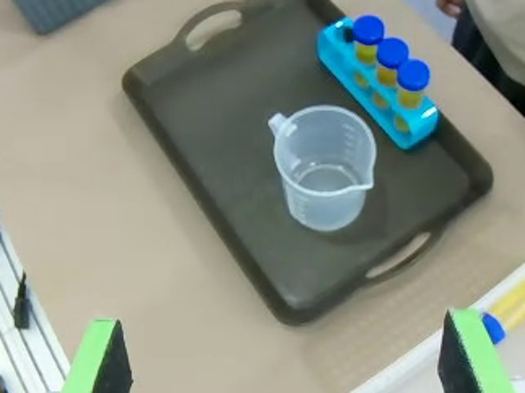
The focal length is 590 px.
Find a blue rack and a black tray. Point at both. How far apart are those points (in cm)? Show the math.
Blue rack: at (337, 59), depth ≈ 69.9 cm
Black tray: at (207, 91), depth ≈ 73.0 cm
Difference in the image plane ≈ 16.3 cm
Depth difference = 73.0 - 69.9 = 3.1 cm
Total distance = √(difference in the image plane² + depth difference²) = √(16.3² + 3.1²) = 16.6 cm
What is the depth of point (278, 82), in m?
0.728
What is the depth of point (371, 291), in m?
0.604
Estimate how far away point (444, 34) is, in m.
1.890
